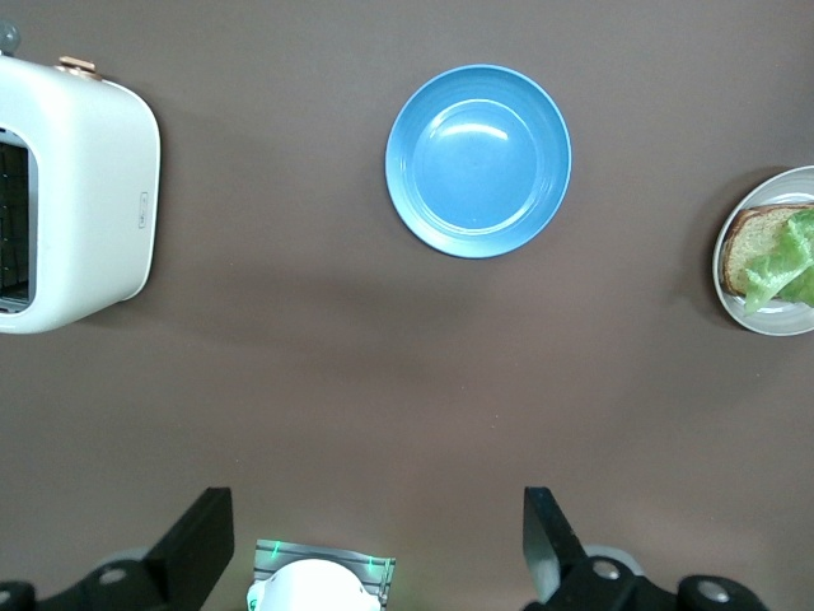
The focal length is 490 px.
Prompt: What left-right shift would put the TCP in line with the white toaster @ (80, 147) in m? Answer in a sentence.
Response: It comes to 0.259 m left.

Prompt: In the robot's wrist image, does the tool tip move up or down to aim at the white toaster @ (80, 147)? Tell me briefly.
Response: Up, in the camera frame.

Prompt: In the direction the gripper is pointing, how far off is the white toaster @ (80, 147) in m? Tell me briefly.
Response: Estimated 0.248 m.

